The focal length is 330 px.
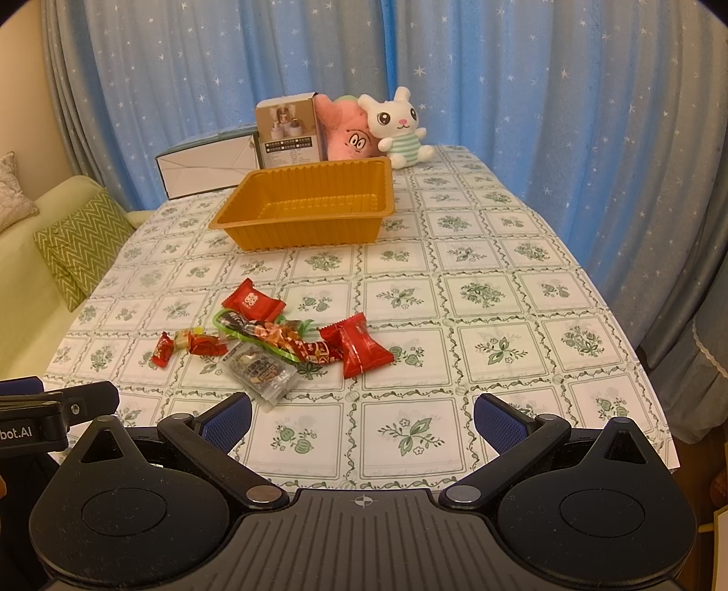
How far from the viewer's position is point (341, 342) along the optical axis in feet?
1.119

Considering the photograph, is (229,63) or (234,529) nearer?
(234,529)

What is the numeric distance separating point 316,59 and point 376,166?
552mm

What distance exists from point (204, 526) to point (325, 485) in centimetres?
23.0

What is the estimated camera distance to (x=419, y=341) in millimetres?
353

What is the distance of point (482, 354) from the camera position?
33.1 cm

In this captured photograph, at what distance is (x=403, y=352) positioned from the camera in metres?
0.344

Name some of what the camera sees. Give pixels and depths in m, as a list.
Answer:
- empty orange tray (304, 227): 0.465 m

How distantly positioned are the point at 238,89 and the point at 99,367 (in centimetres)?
96.1

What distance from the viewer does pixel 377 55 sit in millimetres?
701

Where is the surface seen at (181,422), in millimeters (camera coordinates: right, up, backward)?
(-51, -30, -83)

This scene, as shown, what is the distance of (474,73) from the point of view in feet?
2.399

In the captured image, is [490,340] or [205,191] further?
[205,191]

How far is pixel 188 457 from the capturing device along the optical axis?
0.066m

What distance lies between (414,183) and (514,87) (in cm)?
49.5

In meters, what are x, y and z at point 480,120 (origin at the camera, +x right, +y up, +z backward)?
(0.341, 0.563, -0.829)

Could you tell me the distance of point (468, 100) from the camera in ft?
2.576

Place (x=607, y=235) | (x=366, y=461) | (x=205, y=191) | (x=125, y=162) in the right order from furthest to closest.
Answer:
(x=125, y=162)
(x=607, y=235)
(x=205, y=191)
(x=366, y=461)
